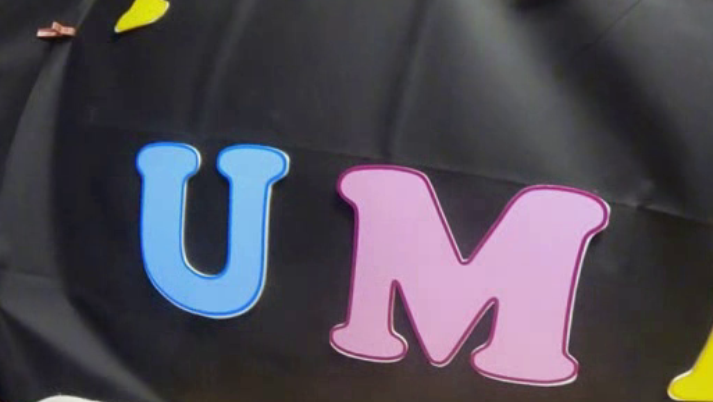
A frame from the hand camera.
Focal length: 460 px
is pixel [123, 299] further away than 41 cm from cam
yes
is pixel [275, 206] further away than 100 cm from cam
no
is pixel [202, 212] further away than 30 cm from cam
yes
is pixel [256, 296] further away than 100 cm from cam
no
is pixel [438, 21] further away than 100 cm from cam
no
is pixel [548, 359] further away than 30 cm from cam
yes
